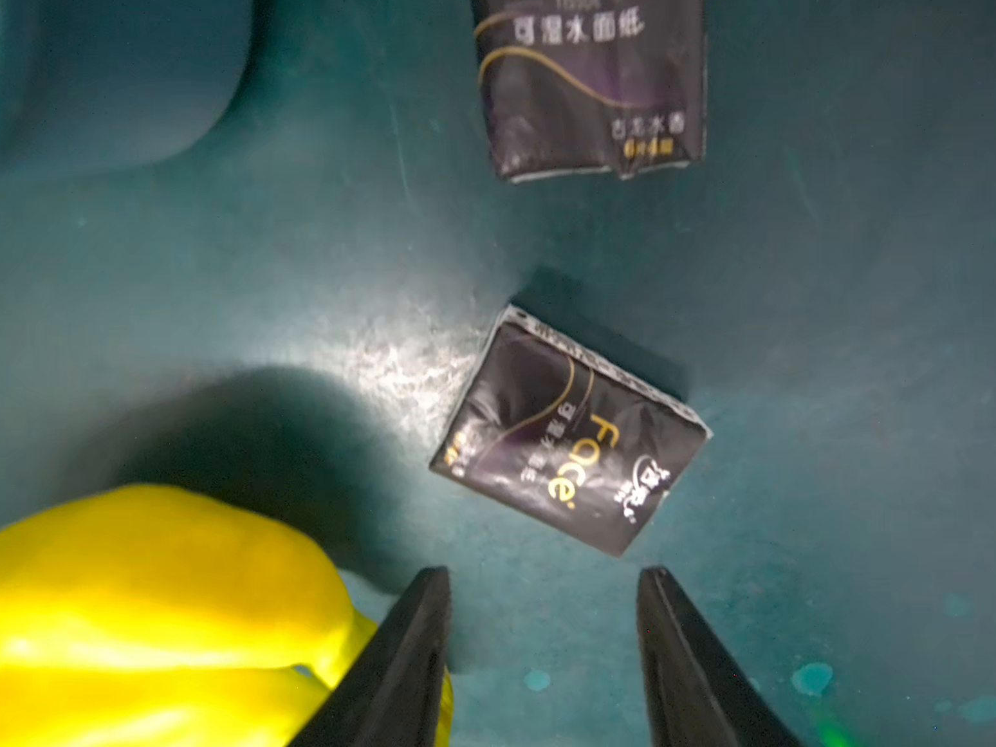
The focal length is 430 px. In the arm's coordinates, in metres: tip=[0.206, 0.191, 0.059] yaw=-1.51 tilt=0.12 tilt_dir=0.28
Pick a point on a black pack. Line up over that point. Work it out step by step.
Black pack: pixel (591, 46)
Going straight down, the gripper lands at: (531, 508)
Error right in the image ≈ 0.010 m
Error up in the image ≈ 0.105 m
Image right, in the arm's axes = (cos(yaw), sin(yaw)) = (cos(-1.51), sin(-1.51)) = (0.061, -0.998)
Image up, in the arm's axes = (-sin(yaw), cos(yaw)) = (0.998, 0.061)
Move = error right × image right + error up × image up = 0.010 × (0.061, -0.998) + 0.105 × (0.998, 0.061) = (0.105, -0.004) m
Goal = tip + move = (0.206, 0.191) + (0.105, -0.004) = (0.311, 0.187) m
Length of the move = √(0.105² + (-0.004)²) = 0.105 m
Lined up to begin with (within 0.02 m)? 0.105 ≥ 0.02, so no
